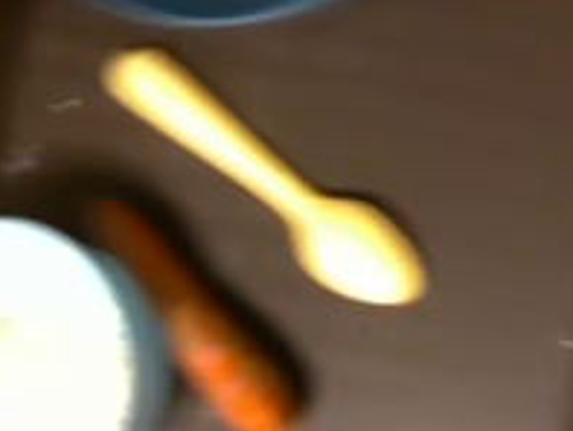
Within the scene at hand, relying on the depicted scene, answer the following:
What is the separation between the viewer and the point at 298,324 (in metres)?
0.399

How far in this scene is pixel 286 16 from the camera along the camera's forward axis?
40.7 centimetres

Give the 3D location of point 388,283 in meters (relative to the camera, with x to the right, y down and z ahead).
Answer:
(0.041, 0.027, 0.377)

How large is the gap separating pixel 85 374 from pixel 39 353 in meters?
0.024

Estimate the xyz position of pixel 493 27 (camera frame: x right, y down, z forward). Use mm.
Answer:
(81, -74, 370)

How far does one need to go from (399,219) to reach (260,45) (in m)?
0.095

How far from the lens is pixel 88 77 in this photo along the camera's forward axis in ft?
1.468

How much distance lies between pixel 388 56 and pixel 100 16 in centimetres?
13.2

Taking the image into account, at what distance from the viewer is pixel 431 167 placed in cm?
37.7

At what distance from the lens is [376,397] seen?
15.06 inches

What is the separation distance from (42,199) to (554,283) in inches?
9.10

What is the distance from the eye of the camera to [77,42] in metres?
0.450

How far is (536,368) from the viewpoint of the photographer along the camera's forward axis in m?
0.353

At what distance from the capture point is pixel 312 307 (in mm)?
397

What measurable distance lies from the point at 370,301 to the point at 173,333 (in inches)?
3.17

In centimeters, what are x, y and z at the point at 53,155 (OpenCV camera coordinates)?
(-9.7, -2.5, 45.3)

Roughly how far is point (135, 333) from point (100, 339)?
0.041 m

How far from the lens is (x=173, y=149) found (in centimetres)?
42.8
